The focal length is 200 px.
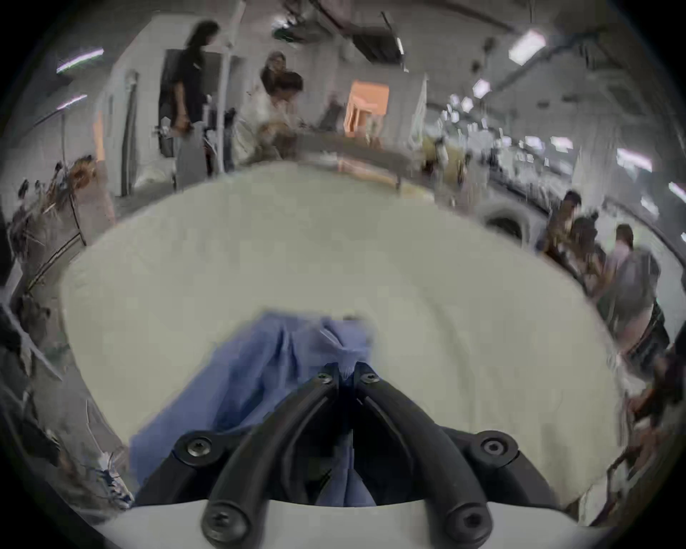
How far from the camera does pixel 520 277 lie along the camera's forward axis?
574mm

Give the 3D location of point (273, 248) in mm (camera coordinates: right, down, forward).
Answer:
(-130, -50, 365)

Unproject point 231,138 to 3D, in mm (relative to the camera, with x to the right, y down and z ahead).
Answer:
(-914, -1118, 1261)

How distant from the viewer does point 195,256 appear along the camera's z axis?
0.982 ft

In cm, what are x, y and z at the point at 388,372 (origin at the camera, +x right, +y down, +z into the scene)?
(5.5, 12.0, 22.7)

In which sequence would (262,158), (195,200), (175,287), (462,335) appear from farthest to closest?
(262,158) → (195,200) → (462,335) → (175,287)

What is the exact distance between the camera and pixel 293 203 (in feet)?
1.82

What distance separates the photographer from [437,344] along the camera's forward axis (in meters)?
0.27

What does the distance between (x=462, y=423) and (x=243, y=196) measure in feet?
2.36

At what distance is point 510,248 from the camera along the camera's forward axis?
0.87 metres

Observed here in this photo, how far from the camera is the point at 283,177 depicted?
78.5 cm

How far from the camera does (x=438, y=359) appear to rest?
9.96 inches

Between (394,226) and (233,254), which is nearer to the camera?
(233,254)

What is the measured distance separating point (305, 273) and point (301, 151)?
4.337ft

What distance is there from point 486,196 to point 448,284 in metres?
1.11

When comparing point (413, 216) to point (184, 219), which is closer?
point (184, 219)

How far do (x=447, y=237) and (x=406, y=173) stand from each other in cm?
52.6

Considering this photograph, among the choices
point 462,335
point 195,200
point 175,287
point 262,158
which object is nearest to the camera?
point 175,287

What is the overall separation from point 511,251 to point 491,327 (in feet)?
2.60

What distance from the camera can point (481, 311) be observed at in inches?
14.23

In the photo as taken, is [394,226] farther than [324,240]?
Yes

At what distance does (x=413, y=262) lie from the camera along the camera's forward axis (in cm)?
44.0

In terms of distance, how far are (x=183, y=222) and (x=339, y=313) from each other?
1.372 feet
